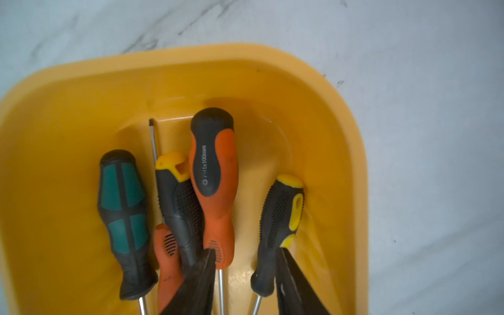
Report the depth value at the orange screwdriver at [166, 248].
126 mm
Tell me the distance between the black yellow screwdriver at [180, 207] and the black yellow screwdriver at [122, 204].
38 mm
